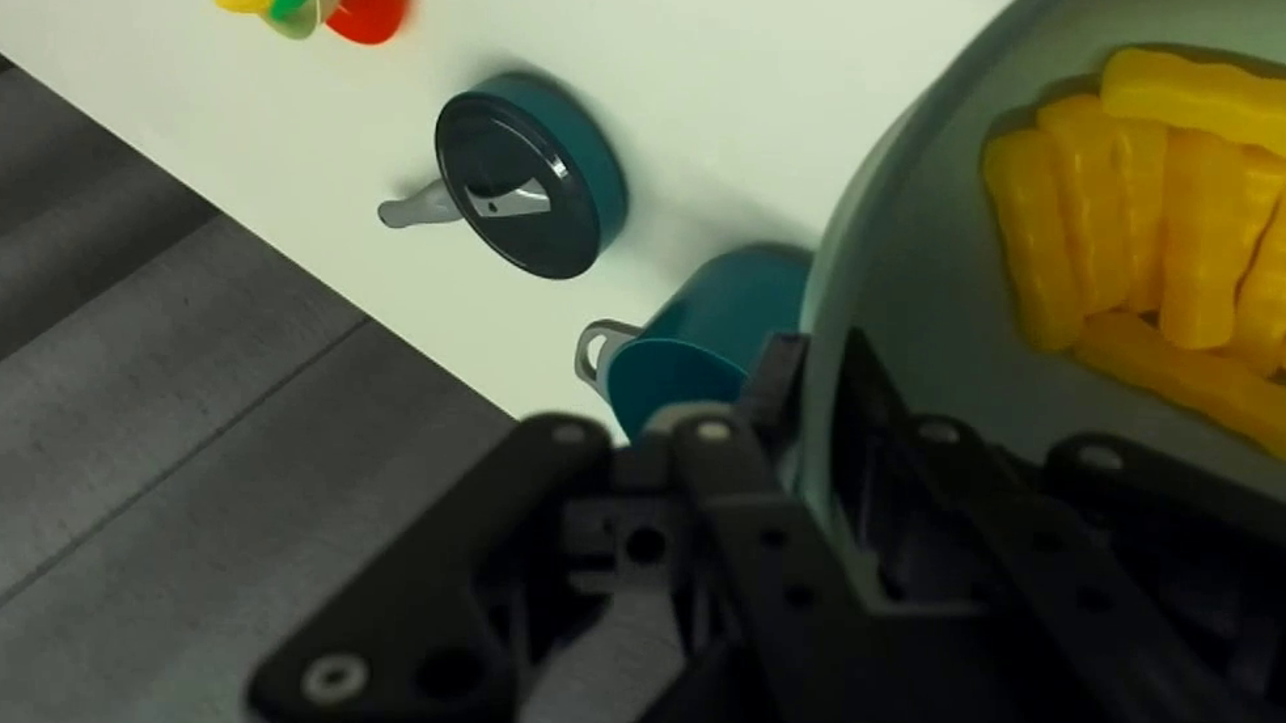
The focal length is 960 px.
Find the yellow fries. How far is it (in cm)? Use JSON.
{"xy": [1198, 237], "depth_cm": 19.2}
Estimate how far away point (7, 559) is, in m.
0.824
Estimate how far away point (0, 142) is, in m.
1.219
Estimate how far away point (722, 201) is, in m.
0.470
